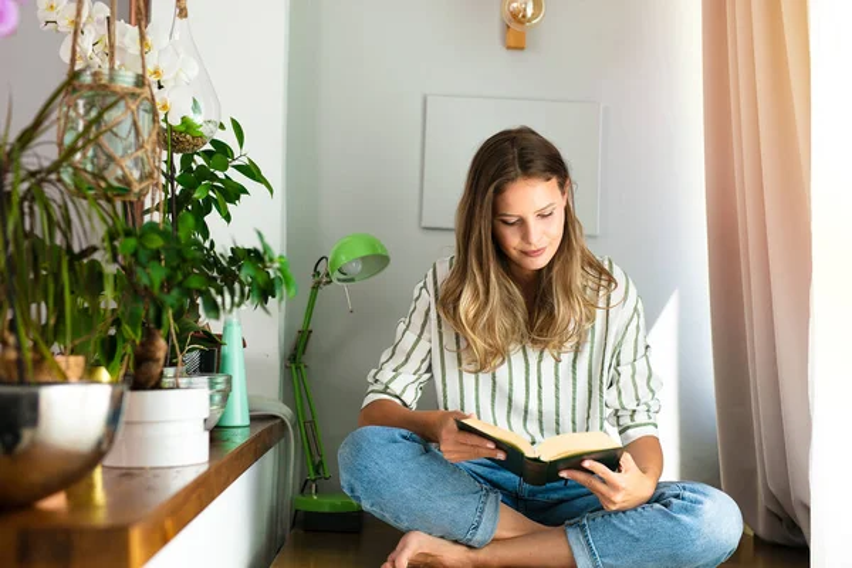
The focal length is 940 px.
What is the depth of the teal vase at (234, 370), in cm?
198.0
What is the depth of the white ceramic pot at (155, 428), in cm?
136.6
